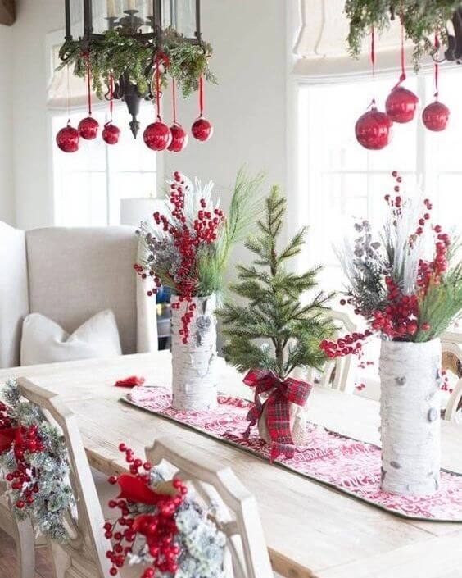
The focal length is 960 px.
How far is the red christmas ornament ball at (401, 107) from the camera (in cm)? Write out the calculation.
Endpoints: (401, 85), (401, 123)
True size ≈ 7.5 cm
Size in the image = 123 - 85 = 38 px
Depth = focal length * true size / size in the image = 960 * 7.5 / 38 = 189.5 cm
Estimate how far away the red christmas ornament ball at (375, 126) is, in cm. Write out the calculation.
Endpoints: (372, 107), (372, 150)
True size ≈ 8.6 cm
Size in the image = 150 - 107 = 43 px
Depth = focal length * true size / size in the image = 960 * 8.6 / 43 = 192.0 cm
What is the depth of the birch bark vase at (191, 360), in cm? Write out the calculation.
Endpoints: (194, 297), (194, 411)
True size ≈ 32.1 cm
Size in the image = 411 - 297 = 114 px
Depth = focal length * true size / size in the image = 960 * 32.1 / 114 = 270.3 cm
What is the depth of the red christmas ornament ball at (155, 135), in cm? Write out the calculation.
Endpoints: (157, 120), (157, 151)
True size ≈ 8.3 cm
Size in the image = 151 - 120 = 31 px
Depth = focal length * true size / size in the image = 960 * 8.3 / 31 = 257.0 cm
